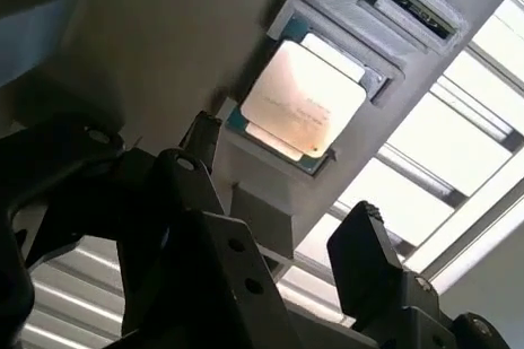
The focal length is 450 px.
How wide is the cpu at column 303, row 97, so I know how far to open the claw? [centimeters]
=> That'd be about 4 centimeters.
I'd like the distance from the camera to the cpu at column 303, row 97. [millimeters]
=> Somewhere near 184 millimeters.
